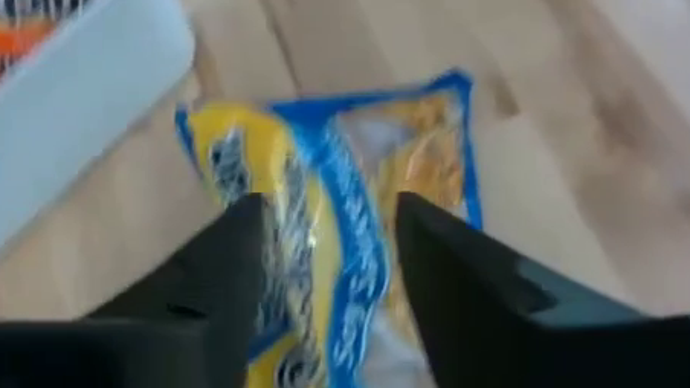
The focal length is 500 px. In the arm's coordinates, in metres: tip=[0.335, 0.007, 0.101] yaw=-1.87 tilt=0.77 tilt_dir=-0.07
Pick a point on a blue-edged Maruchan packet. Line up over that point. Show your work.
Blue-edged Maruchan packet: pixel (335, 222)
Going straight down, the gripper lands at: (369, 265)
Offset right in the image ≈ -0.012 m
Offset up in the image ≈ 0.014 m
Image right, in the arm's axes = (cos(yaw), sin(yaw)) = (cos(-1.87), sin(-1.87)) = (-0.295, -0.956)
Image up, in the arm's axes = (-sin(yaw), cos(yaw)) = (0.956, -0.295)
Move = offset right × image right + offset up × image up = -0.012 × (-0.295, -0.956) + 0.014 × (0.956, -0.295) = (0.017, 0.007) m
Target = tip + move = (0.335, 0.007) + (0.017, 0.007) = (0.352, 0.014) m
Length of the move = √(0.017² + 0.007²) = 0.018 m
Already lined up (within 0.02 m)? 0.018 < 0.02, so yes
